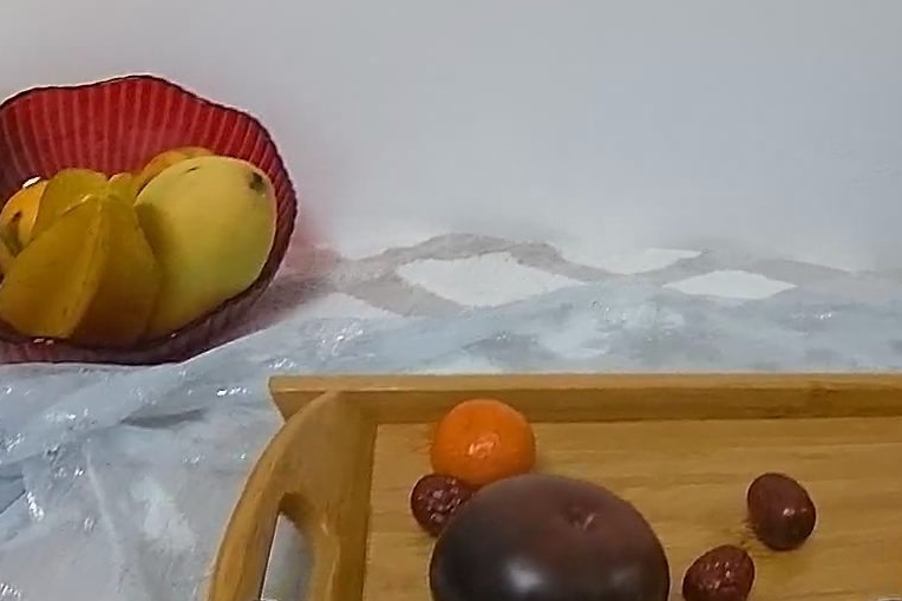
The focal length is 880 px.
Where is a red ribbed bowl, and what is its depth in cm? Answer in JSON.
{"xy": [111, 125], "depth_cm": 47.6}
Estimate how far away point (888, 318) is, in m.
0.516
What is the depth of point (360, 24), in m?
0.543
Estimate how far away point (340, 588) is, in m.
0.255
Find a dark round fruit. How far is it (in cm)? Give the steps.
Position in the image: (779, 509)
Opposite edges: (751, 483), (807, 539)
Span in pixels = √((807 - 751)² + (539 - 483)²) = 79 px
True span ≈ 2.8 cm
Distance = focal length · true span / span in pixels = 880 · 2.8 / 79 = 31.2 cm
